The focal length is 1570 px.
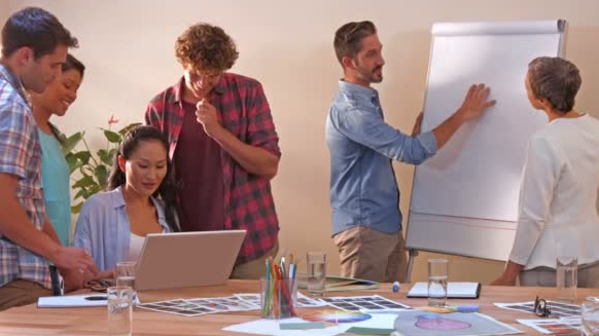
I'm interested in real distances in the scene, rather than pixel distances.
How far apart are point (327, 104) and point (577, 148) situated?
8.36 ft

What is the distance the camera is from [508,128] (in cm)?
707

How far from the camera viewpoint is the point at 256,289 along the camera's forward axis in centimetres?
522

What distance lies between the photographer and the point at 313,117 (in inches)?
330

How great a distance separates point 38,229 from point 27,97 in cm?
42

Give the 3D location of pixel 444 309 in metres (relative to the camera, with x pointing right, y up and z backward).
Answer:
(0.41, -0.40, -4.42)

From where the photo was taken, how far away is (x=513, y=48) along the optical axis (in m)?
7.09

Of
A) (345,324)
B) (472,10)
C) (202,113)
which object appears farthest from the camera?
(472,10)

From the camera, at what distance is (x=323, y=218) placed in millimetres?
8412

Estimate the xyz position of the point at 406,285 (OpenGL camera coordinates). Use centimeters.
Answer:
(36, -40, -532)

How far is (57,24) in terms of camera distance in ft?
15.5

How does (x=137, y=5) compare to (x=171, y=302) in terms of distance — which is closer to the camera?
(x=171, y=302)

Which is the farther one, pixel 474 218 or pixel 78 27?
pixel 78 27

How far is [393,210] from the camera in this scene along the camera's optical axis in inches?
282

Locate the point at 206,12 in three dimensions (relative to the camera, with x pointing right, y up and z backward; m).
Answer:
(-0.51, 0.85, -8.60)

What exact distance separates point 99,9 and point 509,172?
9.49 ft

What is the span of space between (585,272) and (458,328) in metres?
2.21

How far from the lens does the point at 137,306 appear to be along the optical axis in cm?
458

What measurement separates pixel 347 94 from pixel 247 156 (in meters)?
0.91

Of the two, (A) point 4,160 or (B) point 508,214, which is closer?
(A) point 4,160

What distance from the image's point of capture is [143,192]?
5952 millimetres

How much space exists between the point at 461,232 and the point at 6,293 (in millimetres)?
3042

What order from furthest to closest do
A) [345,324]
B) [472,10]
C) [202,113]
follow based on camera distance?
[472,10] → [202,113] → [345,324]
